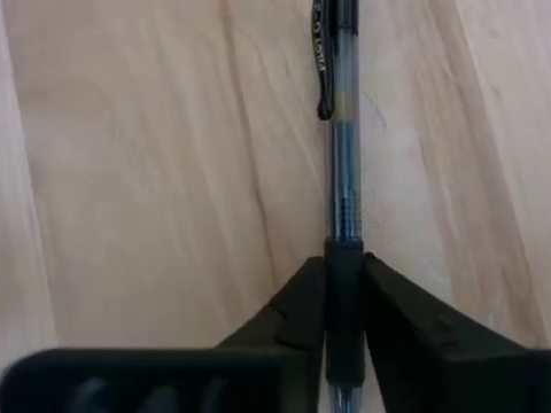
1. I'd like the distance from the camera to pixel x=381, y=266. Tell me briefly.
94 mm.
2. depth of pixel x=309, y=179
Tell me briefly.
Roughly 110 mm.
3. I want to know how far pixel x=334, y=53 is from pixel x=354, y=32. Answer in a sentence.
It's about 8 mm.
4. does pixel x=418, y=344 exceed 100 mm in distance from the camera
Yes or no?
No.
5. please estimate depth for pixel x=334, y=53
Answer in a sentence.
The camera is 102 mm from pixel x=334, y=53.
